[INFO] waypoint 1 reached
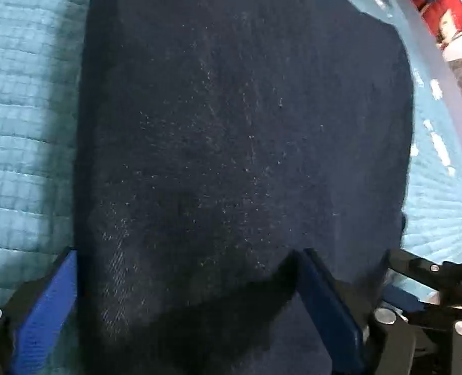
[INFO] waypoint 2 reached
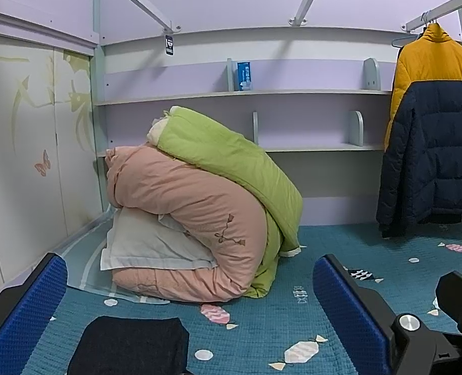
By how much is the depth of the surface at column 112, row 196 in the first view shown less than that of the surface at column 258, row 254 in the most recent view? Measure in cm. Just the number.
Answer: 77.3
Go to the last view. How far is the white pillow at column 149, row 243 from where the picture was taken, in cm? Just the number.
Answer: 88.8
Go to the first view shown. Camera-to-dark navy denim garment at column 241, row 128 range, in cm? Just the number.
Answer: 12.5
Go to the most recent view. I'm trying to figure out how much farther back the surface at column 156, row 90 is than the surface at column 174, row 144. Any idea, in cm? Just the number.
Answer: 42.0
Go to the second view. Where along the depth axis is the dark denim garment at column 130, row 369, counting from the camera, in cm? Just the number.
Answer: 53.9
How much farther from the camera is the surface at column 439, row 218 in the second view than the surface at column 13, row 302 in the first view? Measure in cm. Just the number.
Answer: 104.3
